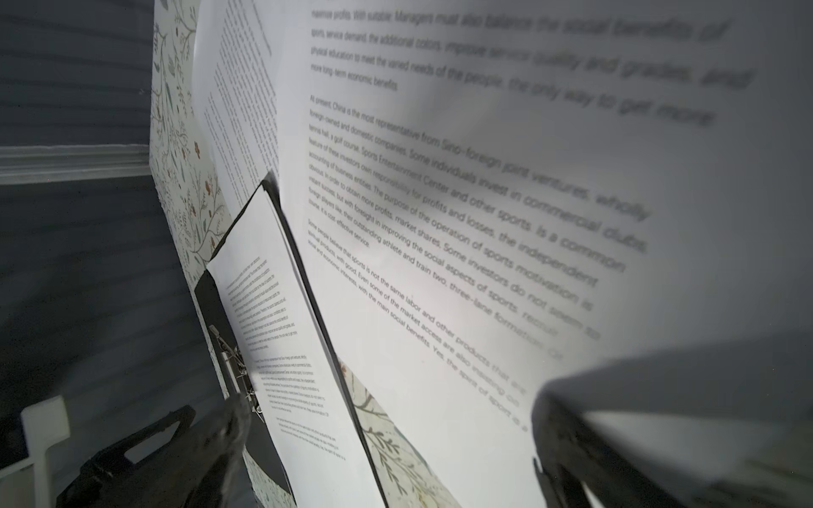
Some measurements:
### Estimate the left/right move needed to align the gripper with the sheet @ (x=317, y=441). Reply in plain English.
6cm to the left to line up with the sheet @ (x=317, y=441).

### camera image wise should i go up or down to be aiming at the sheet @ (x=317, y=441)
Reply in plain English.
Go down to aim at the sheet @ (x=317, y=441).

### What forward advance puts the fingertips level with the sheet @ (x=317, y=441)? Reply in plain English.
9cm or so.

